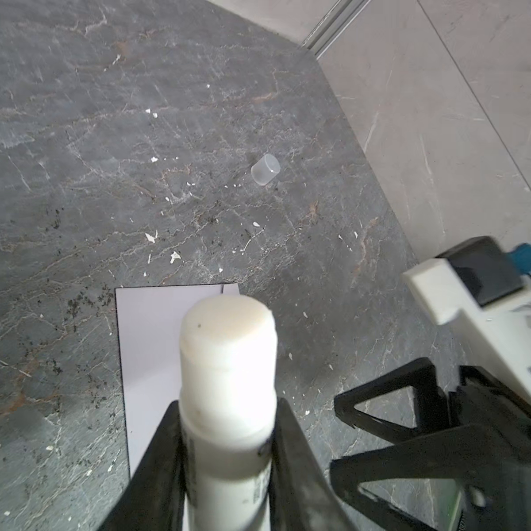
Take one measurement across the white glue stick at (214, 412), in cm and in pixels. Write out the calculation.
True size ≈ 2.2 cm
Edge pixels: (180, 412), (274, 413)
Apparent size = √((274 − 180)² + (413 − 412)²) = 94 px
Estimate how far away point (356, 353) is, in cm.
34.7
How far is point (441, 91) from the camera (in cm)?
54.0
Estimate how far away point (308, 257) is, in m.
0.360
